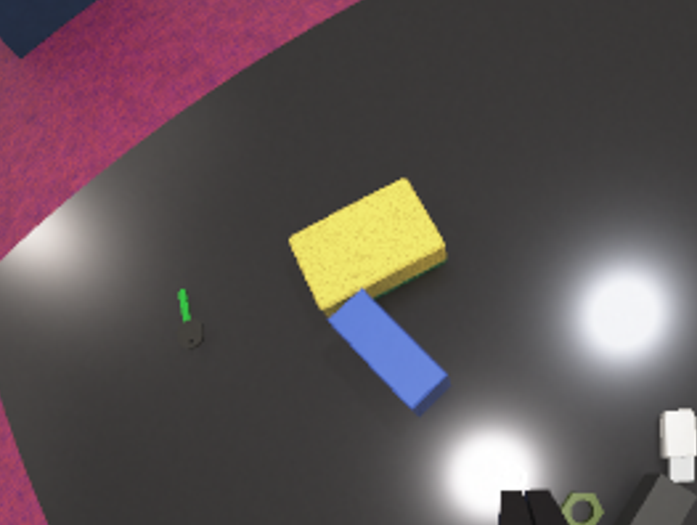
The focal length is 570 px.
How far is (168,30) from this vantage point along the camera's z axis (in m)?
1.981

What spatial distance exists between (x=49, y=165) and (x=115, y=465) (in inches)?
69.70

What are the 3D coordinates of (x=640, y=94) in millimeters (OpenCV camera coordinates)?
(252, -155, 448)

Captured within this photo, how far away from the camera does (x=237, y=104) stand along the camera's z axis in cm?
53.4

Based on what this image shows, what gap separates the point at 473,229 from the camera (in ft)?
1.426

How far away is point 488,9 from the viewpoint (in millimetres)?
516

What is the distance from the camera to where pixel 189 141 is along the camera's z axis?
1.742 ft

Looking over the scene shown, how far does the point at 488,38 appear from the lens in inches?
19.76

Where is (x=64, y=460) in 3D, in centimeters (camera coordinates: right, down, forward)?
(-25.5, 16.4, 44.4)

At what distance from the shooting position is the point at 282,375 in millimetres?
427

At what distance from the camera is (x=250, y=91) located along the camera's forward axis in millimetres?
537
